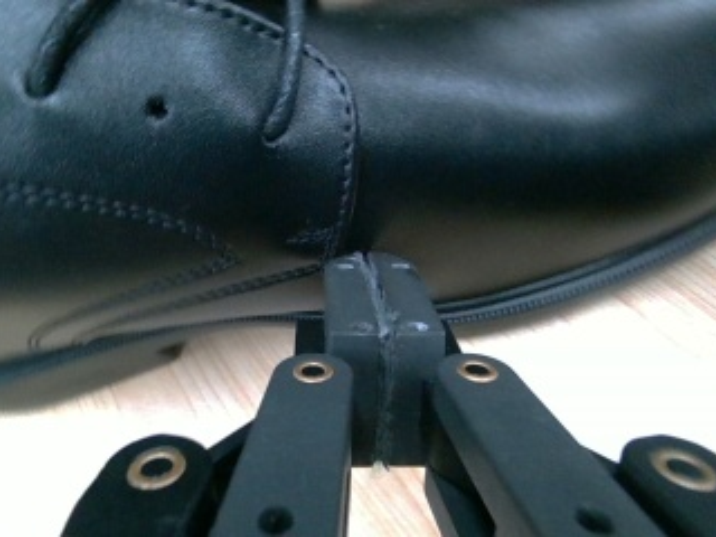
- Going by depth from the camera, is the spot at pixel (x=19, y=245) the nearer one relative to the spot at pixel (x=556, y=121)?
= yes
- Going by depth from the camera, is the spot at pixel (x=513, y=81) the nearer one relative to the spot at pixel (x=696, y=175)?
= yes
- Going by depth from the camera, is the spot at pixel (x=260, y=184) the nearer one relative to the spot at pixel (x=522, y=251)?
= yes
- What distance separates the shoe at (x=130, y=168) from the camera? In cm, please.
= 8
